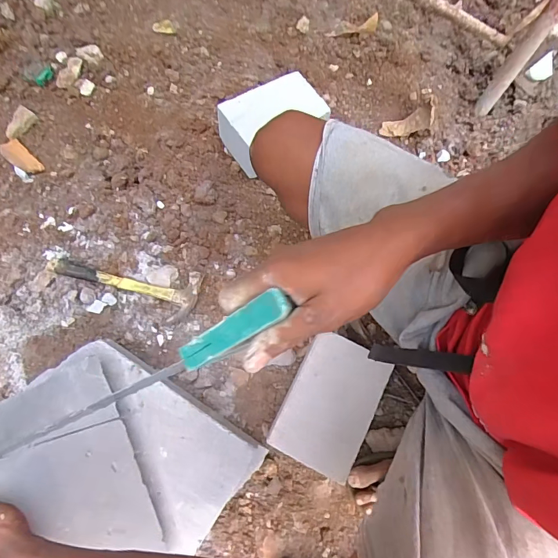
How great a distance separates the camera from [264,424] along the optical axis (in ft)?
2.253

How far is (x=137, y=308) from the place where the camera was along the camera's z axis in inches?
29.28

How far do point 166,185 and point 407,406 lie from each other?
0.630 meters

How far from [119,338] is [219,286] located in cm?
20.7

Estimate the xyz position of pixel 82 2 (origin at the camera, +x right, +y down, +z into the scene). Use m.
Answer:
(-0.525, -0.739, 1.058)

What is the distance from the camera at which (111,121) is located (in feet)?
3.307

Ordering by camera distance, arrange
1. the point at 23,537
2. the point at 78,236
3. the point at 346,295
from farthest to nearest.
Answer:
the point at 78,236, the point at 23,537, the point at 346,295

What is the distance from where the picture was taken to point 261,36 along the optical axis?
3.605 feet

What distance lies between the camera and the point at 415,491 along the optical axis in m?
0.391

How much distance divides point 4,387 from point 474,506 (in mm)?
728

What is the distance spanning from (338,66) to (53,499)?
1152 millimetres

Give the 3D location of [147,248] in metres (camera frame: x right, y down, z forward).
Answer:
(-0.257, -0.059, 0.771)

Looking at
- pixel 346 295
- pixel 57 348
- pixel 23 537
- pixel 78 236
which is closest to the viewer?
pixel 346 295

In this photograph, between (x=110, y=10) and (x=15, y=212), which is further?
(x=110, y=10)

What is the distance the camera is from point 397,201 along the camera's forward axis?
0.491 meters

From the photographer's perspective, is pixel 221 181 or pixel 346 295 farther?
pixel 221 181

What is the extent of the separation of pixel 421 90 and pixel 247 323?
1.111m

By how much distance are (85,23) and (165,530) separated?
1187mm

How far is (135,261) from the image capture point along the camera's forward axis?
2.497 feet

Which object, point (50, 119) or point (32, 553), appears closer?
point (32, 553)

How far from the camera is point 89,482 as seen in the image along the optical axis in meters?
0.452

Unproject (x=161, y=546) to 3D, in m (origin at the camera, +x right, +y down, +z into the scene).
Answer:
(-0.148, 0.336, 0.497)

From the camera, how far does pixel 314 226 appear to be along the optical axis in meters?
0.541
